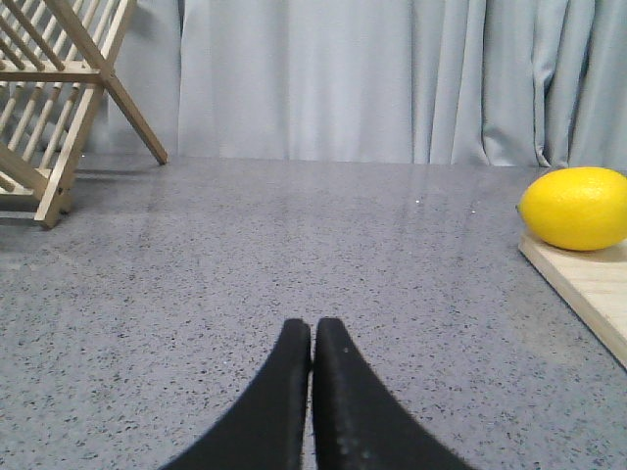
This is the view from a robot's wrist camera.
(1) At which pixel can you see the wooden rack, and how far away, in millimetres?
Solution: (61, 93), 575 mm
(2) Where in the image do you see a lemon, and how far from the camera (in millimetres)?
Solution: (576, 207), 365 mm
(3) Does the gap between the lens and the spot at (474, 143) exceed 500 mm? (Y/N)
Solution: Y
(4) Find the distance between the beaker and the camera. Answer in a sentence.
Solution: No beaker in view, so I can't say.
